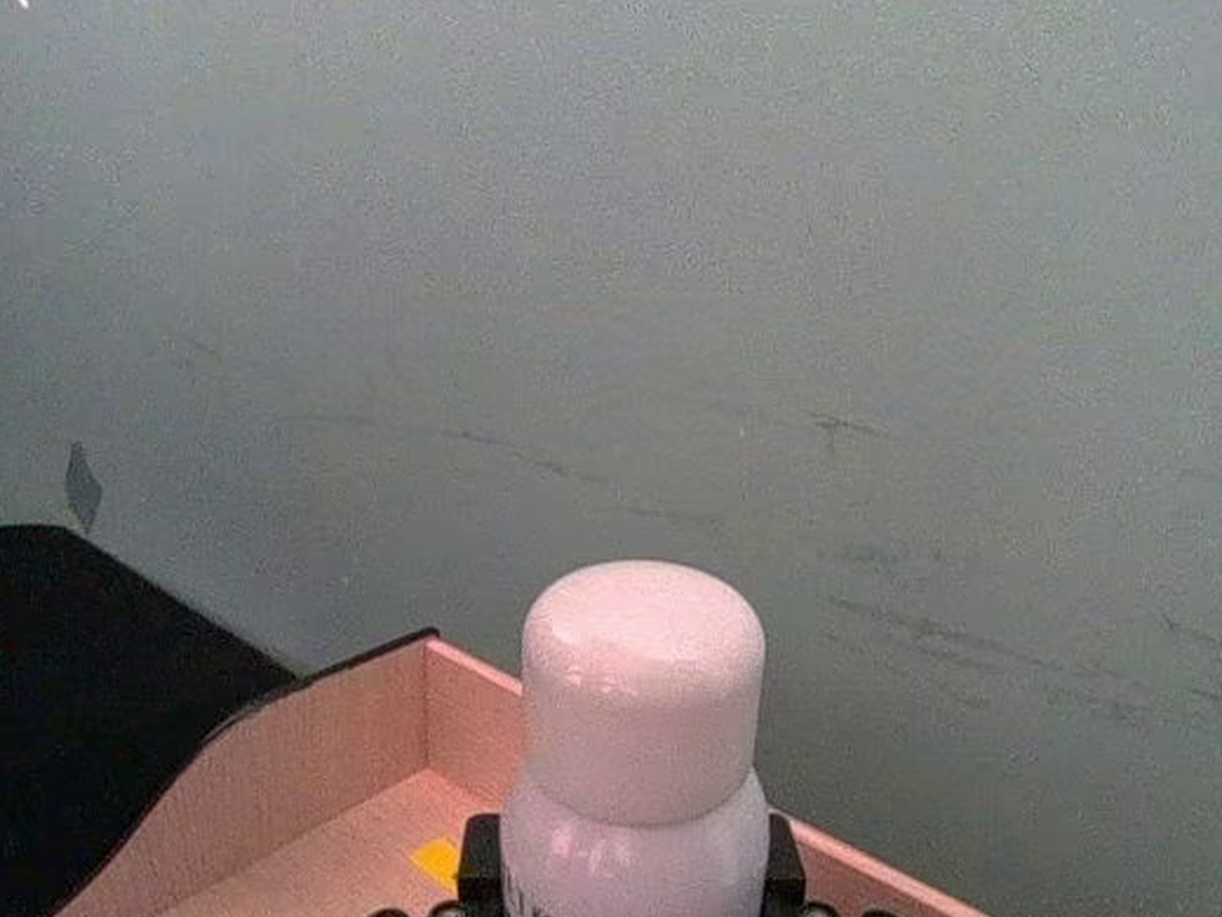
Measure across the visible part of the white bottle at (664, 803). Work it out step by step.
Real size ≈ 3.9 cm
Edge pixels: (505, 808), (763, 801)
Size in the image = √((763 − 505)² + (808 − 801)²) = 258 px
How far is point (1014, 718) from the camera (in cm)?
28.8
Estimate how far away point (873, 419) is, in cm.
28.9
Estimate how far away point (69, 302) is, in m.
0.65
